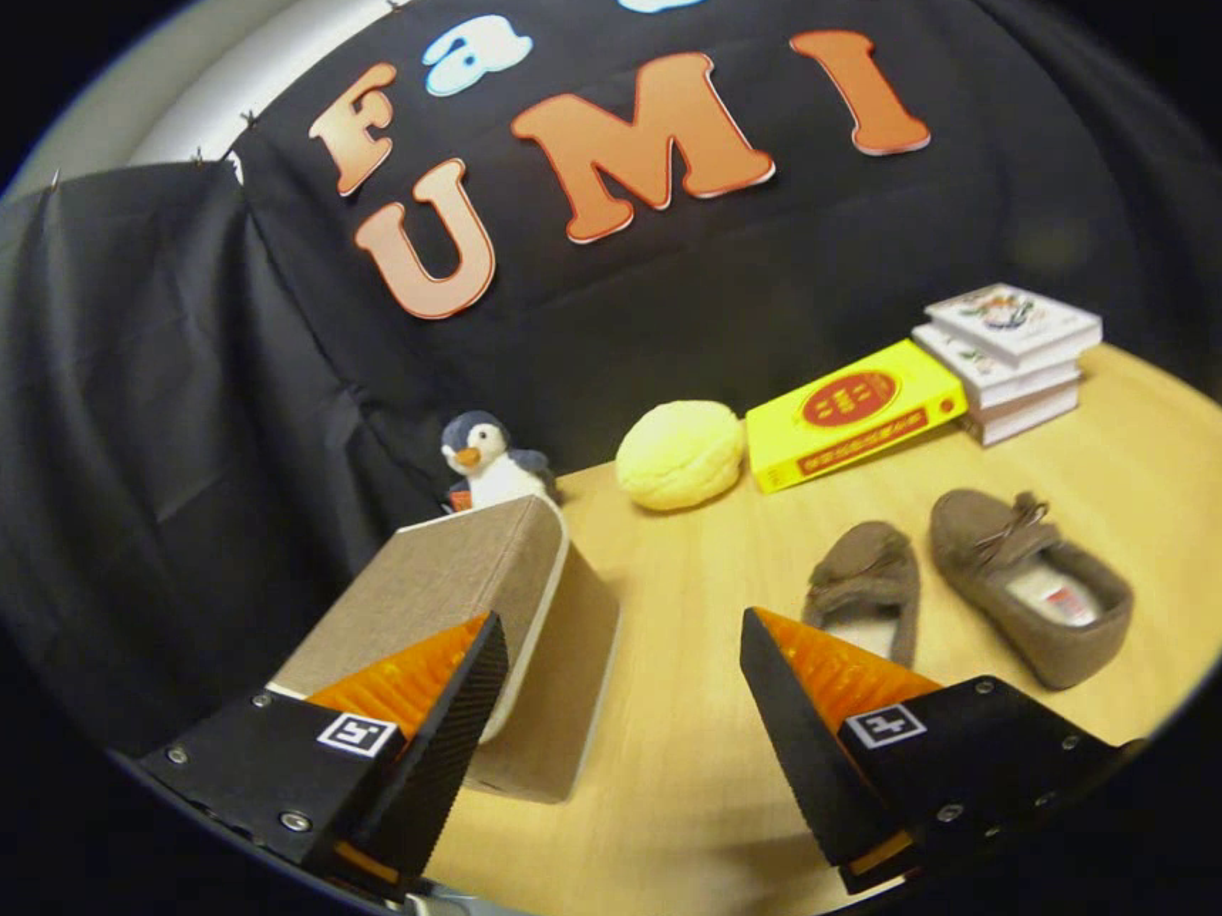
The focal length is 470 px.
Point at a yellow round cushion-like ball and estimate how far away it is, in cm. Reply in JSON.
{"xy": [682, 451], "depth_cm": 53.4}
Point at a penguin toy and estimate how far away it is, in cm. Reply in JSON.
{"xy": [504, 472], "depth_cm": 65.7}
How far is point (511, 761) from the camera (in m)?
0.218
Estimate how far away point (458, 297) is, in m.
0.855
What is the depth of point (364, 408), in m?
0.994
